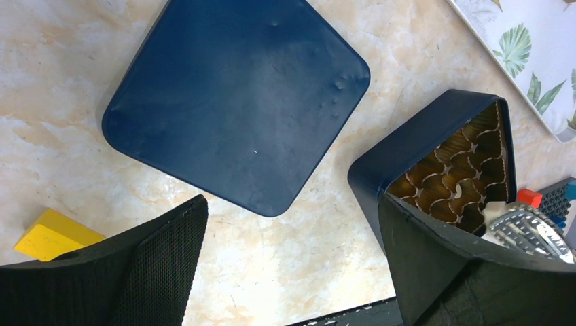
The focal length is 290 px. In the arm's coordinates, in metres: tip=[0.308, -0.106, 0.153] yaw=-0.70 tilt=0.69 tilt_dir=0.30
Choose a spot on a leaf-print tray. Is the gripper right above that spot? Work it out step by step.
Leaf-print tray: at (524, 30)
Spot straight below the gripper: (233, 144)
Gap right in the image ≈ 0.371 m
Gap up in the image ≈ 0.114 m
Image right, in the arm's axes = (cos(yaw), sin(yaw)) = (cos(-0.70), sin(-0.70)) = (0.765, -0.644)
Image up, in the arm's axes = (-sin(yaw), cos(yaw)) = (0.644, 0.765)
Move = gap right · image right + gap up · image up = 0.371 · (0.765, -0.644) + 0.114 · (0.644, 0.765) = (0.357, -0.152) m
Target = tip + move = (0.308, -0.106) + (0.357, -0.152) = (0.665, -0.258) m
Distance to move = √(0.357² + (-0.152)²) = 0.388 m
Lined up (within 0.02 m)? 0.388 ≥ 0.02, so no
